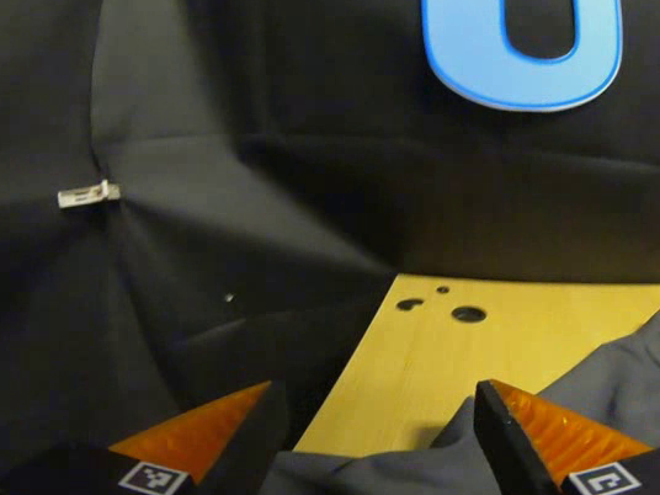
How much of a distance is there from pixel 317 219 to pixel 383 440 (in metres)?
0.411

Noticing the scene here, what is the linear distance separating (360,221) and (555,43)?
1.407ft

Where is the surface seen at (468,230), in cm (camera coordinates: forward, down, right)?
(59.9, -2.8, 22.0)

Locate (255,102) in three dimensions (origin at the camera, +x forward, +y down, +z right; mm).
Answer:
(556, -245, -119)

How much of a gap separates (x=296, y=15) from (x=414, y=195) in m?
0.357

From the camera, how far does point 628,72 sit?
376 mm

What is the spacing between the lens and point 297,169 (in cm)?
59.7

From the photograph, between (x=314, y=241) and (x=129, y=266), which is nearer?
(x=129, y=266)

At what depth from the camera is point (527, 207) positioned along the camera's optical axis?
1.785ft

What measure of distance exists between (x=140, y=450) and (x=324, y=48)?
553 mm

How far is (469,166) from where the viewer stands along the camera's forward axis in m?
0.530

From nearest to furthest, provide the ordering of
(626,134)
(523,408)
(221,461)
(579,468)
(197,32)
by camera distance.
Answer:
(579,468) → (221,461) → (523,408) → (626,134) → (197,32)

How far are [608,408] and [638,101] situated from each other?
461mm

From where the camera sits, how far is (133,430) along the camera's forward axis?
48.3 centimetres

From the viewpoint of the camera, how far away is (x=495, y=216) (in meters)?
0.569

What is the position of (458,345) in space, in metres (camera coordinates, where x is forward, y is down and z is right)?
(0.475, 0.146, 0.161)

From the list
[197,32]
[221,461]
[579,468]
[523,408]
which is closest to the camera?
[579,468]

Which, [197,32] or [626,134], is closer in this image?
[626,134]

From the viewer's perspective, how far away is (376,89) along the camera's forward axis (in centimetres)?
50.1

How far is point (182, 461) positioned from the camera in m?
0.087

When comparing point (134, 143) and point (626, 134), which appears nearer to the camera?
point (626, 134)

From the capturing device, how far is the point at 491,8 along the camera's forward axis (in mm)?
394

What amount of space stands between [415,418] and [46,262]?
0.482 meters
